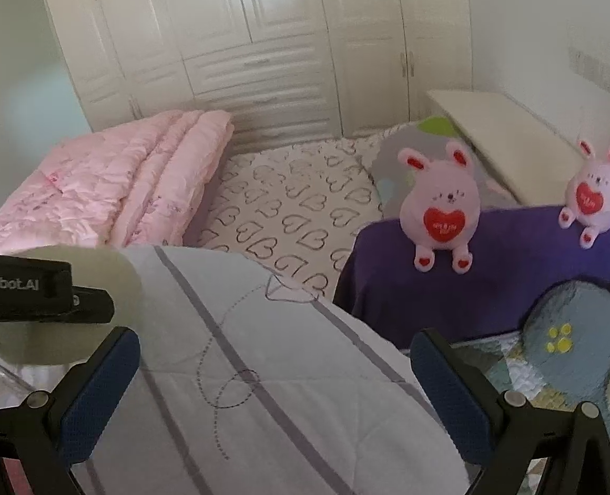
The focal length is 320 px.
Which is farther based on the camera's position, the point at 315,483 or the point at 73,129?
the point at 73,129

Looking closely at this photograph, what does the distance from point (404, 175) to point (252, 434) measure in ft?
2.807

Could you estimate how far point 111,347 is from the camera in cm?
8.6

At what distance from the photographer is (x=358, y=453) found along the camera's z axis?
0.484 feet

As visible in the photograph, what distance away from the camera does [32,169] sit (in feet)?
6.601

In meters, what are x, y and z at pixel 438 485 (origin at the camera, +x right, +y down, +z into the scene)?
(0.074, 0.125, 0.126)

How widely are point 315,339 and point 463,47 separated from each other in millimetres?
1808

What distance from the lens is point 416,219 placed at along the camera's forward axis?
416mm

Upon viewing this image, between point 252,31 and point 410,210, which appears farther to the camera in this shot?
point 252,31

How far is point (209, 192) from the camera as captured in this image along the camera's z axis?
1.097 metres

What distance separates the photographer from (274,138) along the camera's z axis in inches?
70.02

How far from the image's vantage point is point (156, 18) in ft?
4.183

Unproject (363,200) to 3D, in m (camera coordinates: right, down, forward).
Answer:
(0.185, -0.146, 1.011)

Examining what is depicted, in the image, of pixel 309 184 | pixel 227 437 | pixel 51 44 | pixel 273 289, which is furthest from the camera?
pixel 51 44

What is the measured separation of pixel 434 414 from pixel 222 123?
132.2 centimetres

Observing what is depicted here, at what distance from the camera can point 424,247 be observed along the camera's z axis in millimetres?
419

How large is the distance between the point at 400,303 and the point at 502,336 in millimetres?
245

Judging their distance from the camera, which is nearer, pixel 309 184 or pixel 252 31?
pixel 309 184

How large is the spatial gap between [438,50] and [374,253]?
4.965ft

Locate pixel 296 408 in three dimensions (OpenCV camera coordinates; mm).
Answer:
(-3, 93, 172)

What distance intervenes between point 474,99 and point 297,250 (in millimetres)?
1008

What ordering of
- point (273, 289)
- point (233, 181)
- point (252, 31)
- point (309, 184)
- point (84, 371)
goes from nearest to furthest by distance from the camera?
point (84, 371) → point (273, 289) → point (309, 184) → point (233, 181) → point (252, 31)

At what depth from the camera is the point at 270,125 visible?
1.725 meters
